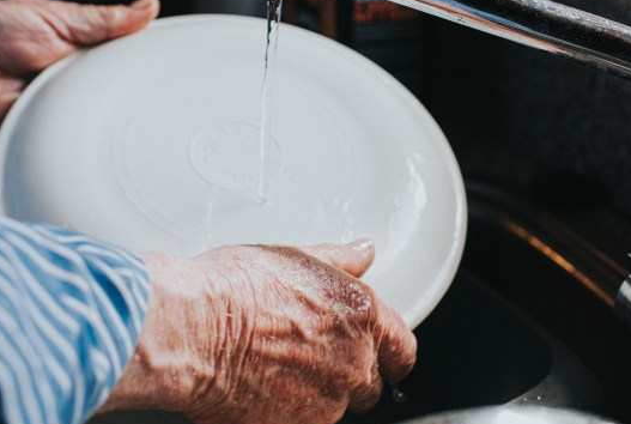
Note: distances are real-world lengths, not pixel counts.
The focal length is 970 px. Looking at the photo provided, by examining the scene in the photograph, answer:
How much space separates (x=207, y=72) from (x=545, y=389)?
0.36 m

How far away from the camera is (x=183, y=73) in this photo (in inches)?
30.3

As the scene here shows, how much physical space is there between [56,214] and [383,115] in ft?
0.87

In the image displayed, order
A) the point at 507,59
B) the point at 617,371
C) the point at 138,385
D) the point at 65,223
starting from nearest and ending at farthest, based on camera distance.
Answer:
1. the point at 138,385
2. the point at 65,223
3. the point at 617,371
4. the point at 507,59

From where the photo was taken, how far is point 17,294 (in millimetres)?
430

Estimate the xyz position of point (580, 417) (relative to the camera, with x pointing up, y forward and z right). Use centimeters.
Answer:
(-8, 40, 11)

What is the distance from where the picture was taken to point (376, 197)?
2.33ft

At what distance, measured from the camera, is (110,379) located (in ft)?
1.55

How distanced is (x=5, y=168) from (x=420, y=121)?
0.32m

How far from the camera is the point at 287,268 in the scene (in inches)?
24.4

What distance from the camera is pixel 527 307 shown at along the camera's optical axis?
980mm

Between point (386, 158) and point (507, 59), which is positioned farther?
point (507, 59)

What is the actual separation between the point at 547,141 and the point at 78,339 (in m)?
0.85

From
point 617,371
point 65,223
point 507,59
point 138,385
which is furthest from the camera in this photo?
point 507,59

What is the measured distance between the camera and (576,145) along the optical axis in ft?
3.72

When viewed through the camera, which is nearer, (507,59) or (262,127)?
(262,127)

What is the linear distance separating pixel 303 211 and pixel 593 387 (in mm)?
285

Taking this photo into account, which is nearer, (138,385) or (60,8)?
(138,385)

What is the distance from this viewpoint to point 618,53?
0.56m

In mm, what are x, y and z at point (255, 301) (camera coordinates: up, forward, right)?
(-54, 590, -37)

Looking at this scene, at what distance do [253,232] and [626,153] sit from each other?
524 millimetres

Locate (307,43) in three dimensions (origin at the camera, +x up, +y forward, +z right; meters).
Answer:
(0.14, 0.81, -0.01)

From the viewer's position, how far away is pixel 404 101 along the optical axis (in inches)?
30.7
